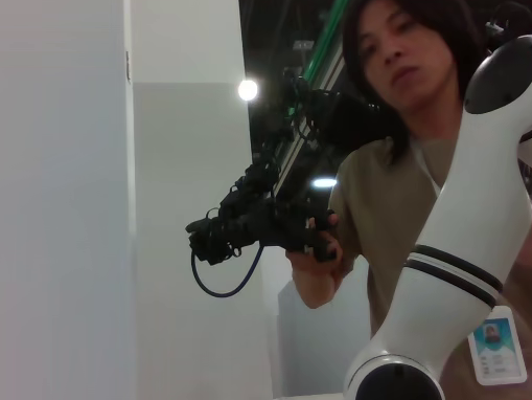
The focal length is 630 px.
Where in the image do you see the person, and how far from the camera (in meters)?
[409,156], 1.110 meters

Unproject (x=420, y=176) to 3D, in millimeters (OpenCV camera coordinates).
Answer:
(259, -40, 1085)

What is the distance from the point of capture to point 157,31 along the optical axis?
205.2cm

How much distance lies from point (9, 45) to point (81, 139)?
16.3cm

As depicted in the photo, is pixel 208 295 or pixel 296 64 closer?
pixel 208 295

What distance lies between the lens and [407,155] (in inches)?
44.02

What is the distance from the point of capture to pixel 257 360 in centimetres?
174.9

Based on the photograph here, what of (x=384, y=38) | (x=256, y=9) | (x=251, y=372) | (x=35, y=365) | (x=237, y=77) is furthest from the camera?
(x=256, y=9)

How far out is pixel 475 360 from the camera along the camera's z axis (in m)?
1.049

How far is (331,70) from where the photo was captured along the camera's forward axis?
455.3cm

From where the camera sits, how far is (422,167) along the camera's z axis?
1085 millimetres

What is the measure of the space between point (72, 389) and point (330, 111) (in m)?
0.729

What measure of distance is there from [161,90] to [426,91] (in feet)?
3.681

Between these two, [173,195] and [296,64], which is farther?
[296,64]

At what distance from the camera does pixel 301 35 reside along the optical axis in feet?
16.051

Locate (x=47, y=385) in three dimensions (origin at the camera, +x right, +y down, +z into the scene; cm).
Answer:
(-24.5, 20.8, 70.9)

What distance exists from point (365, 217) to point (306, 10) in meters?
3.755

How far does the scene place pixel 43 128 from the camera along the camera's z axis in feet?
2.635
